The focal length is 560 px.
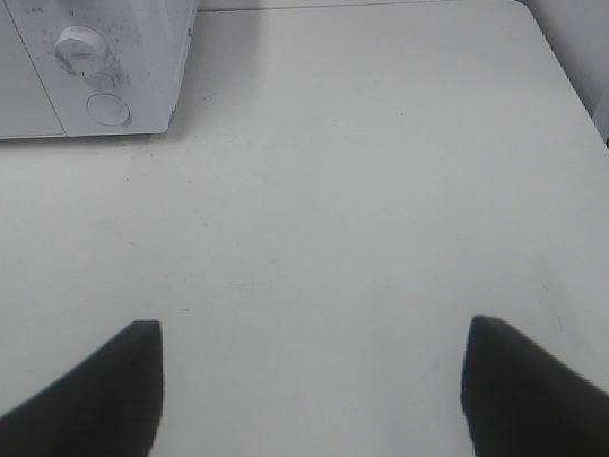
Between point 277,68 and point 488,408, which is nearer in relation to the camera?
point 488,408

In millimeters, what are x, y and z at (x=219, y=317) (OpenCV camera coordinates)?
(-61, 64, 410)

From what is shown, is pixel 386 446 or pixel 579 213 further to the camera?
pixel 579 213

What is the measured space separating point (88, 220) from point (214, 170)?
4.46 inches

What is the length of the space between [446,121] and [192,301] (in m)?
0.30

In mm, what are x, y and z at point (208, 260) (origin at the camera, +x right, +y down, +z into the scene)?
(-75, 25, 444)

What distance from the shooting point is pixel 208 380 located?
0.38 metres

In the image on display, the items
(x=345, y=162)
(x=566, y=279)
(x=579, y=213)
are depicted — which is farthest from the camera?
(x=345, y=162)

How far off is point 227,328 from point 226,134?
212mm

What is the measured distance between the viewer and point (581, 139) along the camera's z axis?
51.8 cm

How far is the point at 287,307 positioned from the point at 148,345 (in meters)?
0.31

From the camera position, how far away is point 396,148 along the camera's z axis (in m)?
0.52

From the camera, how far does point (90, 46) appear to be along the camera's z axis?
0.43 meters

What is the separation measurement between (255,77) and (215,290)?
0.882 feet

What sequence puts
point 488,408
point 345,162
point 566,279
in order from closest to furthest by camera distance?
1. point 488,408
2. point 566,279
3. point 345,162

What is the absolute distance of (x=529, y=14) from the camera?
0.66m

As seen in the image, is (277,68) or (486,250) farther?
(277,68)

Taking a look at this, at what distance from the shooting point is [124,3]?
1.385ft

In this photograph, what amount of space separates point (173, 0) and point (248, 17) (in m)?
0.15

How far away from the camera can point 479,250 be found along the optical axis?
44.0 centimetres

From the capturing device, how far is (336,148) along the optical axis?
1.710 ft

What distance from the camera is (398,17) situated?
0.66 metres

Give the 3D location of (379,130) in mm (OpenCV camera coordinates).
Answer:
(71, -94, 536)
